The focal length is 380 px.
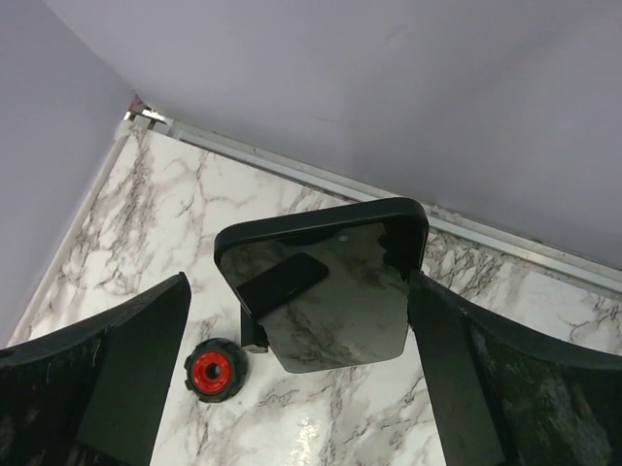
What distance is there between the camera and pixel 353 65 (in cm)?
25.6

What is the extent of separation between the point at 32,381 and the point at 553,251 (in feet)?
1.409

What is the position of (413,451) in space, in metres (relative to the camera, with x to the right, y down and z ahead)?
(0.090, 0.196, 0.342)

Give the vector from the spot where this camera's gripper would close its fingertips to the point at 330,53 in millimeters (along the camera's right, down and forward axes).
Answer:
(18, -141, 105)

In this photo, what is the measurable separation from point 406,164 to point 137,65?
290 millimetres

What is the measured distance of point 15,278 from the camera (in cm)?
40.3

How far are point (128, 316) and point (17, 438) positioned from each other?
4.1cm

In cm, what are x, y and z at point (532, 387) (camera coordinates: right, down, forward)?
(3.8, 2.6, 6.5)

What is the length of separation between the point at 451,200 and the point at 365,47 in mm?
212

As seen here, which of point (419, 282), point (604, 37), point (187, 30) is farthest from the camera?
point (187, 30)

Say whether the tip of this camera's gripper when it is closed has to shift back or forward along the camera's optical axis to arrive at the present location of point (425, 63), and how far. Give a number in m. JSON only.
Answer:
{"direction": "forward", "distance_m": 0.079}

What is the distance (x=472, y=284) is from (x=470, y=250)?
3.3 cm

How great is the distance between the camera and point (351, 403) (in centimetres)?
35.7

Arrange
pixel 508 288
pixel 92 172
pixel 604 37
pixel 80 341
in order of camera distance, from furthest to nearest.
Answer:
pixel 92 172
pixel 508 288
pixel 604 37
pixel 80 341

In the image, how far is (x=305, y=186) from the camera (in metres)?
0.410

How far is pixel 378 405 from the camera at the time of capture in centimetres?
35.4

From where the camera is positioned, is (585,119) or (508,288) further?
(508,288)

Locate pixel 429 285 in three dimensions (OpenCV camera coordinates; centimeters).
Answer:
(3.9, 1.7, 12.7)

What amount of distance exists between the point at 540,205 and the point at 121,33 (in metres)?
0.401

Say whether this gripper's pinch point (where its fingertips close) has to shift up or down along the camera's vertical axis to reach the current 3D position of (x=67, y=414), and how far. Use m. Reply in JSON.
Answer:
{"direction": "down", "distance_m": 0.017}

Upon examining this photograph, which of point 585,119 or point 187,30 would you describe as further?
point 187,30

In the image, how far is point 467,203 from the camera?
1.265 feet

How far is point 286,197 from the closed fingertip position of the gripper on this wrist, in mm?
270

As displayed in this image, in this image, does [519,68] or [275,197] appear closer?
[519,68]

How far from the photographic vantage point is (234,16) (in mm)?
254

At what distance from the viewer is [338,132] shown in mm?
354

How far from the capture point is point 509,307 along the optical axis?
1.177 ft
